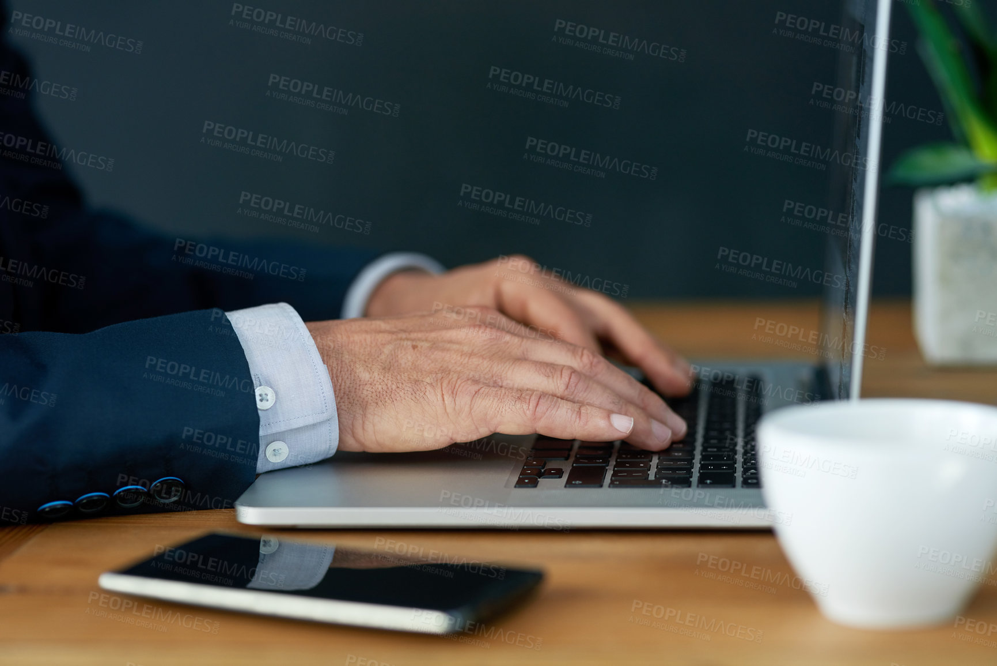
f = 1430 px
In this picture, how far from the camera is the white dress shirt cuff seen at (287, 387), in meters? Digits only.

0.576

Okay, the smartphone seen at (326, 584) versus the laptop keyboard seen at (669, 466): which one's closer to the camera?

smartphone

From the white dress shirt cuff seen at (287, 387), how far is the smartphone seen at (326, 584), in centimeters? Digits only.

14.2

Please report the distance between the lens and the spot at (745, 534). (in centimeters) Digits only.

51.0

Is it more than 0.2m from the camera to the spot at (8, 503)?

yes

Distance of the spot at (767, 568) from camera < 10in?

no

